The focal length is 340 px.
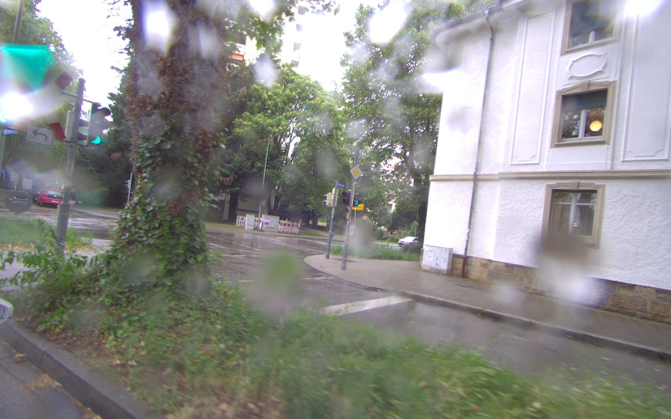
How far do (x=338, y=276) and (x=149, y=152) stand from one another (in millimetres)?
30429

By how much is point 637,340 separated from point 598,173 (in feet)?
17.2

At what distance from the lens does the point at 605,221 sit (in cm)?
1006

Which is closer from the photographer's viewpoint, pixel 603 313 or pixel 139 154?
pixel 603 313

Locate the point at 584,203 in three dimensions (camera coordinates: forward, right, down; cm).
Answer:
(1096, 787, -48)

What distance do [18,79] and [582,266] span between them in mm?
14015

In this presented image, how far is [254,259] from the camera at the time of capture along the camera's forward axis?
40.4ft

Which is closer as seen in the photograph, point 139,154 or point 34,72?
point 34,72

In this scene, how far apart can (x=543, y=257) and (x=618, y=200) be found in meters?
2.53

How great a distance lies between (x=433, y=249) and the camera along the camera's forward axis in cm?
1384

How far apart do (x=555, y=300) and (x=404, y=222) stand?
56253mm

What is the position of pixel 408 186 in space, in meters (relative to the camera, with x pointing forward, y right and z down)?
(21.34, 4.41, -1.92)

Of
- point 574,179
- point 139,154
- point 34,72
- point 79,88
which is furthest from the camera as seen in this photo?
point 139,154

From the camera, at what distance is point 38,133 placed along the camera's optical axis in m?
6.13

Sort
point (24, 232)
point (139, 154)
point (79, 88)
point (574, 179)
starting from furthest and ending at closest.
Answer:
point (139, 154) > point (574, 179) > point (24, 232) > point (79, 88)

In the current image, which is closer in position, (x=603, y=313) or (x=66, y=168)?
(x=66, y=168)

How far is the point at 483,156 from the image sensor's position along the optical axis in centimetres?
1318

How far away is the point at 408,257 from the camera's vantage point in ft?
65.5

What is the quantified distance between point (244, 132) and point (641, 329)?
30135mm

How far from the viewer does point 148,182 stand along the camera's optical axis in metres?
40.3

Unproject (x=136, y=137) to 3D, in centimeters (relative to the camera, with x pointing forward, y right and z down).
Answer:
(3099, -1803, -704)

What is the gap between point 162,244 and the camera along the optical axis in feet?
12.7

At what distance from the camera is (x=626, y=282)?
31.4 ft
